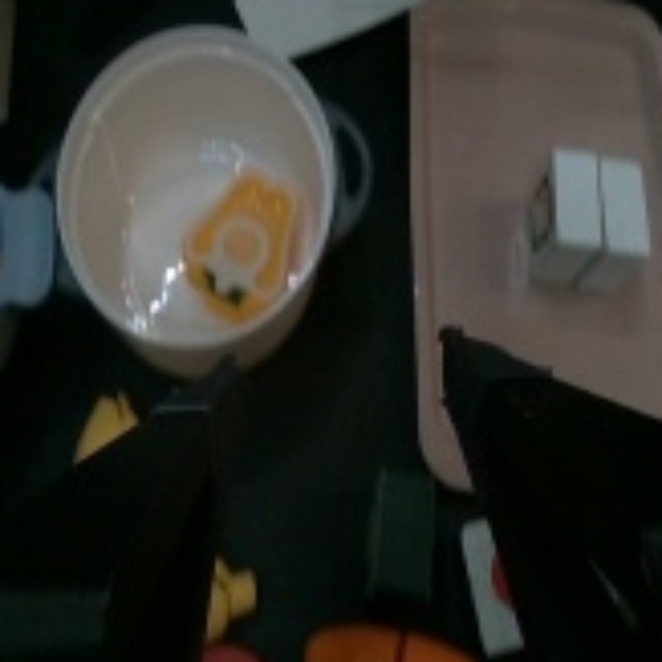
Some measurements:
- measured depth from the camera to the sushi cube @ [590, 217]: 30.2cm
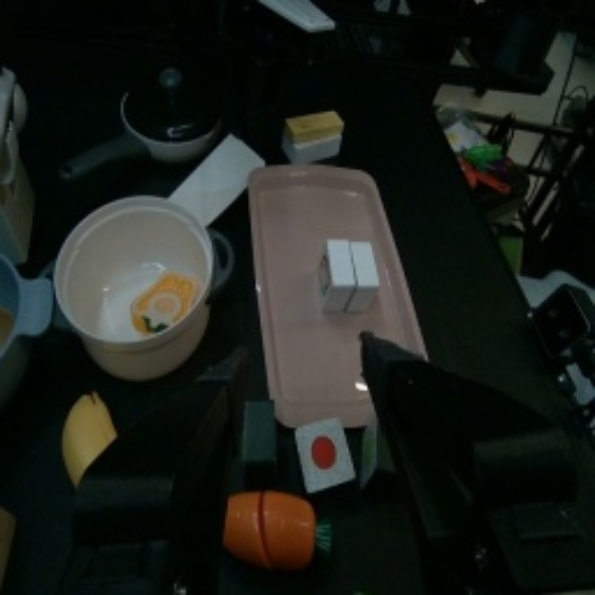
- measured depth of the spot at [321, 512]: 27.5cm
